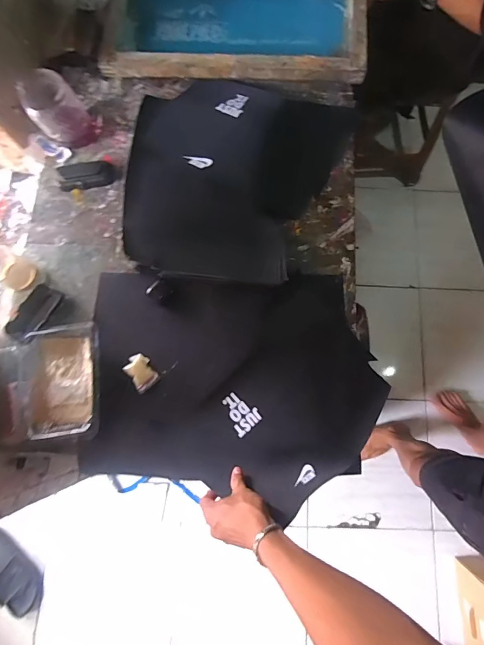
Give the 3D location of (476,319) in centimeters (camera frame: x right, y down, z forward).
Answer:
(81.4, -1.3, 123.3)

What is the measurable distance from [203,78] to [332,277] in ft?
1.633

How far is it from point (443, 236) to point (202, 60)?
95.6 centimetres

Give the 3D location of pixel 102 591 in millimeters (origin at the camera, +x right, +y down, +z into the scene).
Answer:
(-418, 813, 1237)

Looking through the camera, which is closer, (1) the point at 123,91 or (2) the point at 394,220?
(1) the point at 123,91

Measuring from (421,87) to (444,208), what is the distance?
470 millimetres

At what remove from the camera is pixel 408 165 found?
121.7 centimetres

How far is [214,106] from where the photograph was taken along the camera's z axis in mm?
738

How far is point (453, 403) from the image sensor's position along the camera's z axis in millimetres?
1156

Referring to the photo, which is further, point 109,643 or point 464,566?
point 109,643

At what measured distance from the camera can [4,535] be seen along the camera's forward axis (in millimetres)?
1212

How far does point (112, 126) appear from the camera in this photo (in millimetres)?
781

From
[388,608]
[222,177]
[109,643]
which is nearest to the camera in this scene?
[388,608]

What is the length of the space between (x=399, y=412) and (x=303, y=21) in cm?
111.1

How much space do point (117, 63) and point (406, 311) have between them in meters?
1.091

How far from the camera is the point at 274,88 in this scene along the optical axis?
2.507 feet

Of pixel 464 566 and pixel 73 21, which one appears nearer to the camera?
pixel 73 21

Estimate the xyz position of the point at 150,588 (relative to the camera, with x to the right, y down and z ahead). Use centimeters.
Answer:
(-28.3, 83.9, 127.5)

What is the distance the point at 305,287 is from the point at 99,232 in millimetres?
412

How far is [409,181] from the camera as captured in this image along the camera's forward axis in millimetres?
1305

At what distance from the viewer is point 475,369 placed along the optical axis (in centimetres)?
123.0

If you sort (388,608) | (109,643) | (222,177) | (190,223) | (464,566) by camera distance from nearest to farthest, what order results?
(388,608) < (190,223) < (222,177) < (464,566) < (109,643)

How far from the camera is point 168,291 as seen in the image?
2.294 feet
